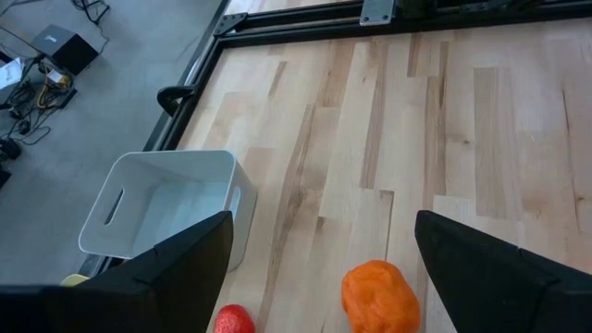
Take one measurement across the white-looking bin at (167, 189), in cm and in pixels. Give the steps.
Actual span ≈ 20.9 cm
Edge pixels: (99, 196), (252, 213)
Span in pixels = sqrt((252 - 99)^2 + (213 - 196)^2) = 154 px
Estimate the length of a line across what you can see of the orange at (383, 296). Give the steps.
Actual span ≈ 6.4 cm
Edge pixels: (341, 296), (415, 296)
Span in pixels = 415 - 341 = 74 px
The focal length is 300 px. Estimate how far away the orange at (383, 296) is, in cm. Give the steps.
Depth = focal length * actual span / span in pixels = 300 * 6.4 / 74 = 25.9 cm
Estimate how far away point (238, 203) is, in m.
0.36
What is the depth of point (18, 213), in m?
1.96
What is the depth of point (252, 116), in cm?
49.1
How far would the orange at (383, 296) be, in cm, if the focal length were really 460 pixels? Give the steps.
Depth = focal length * actual span / span in pixels = 460 * 6.4 / 74 = 39.8 cm
